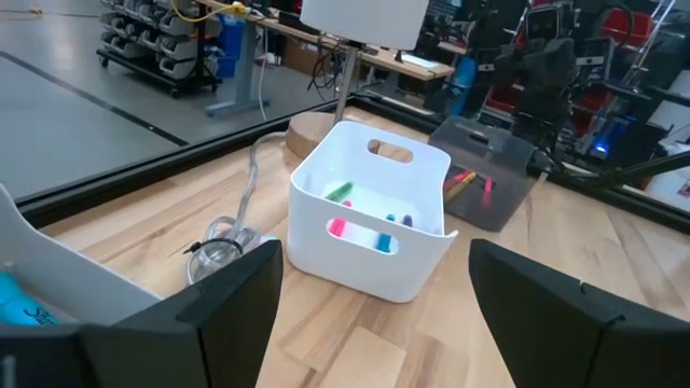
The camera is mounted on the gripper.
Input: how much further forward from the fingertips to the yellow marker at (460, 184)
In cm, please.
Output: 32.8
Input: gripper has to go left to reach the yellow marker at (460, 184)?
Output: no
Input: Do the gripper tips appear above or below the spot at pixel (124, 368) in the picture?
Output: above
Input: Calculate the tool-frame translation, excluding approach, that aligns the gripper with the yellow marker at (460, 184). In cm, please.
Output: right by 13.3, down by 8.1
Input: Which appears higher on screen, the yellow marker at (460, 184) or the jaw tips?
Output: the yellow marker at (460, 184)
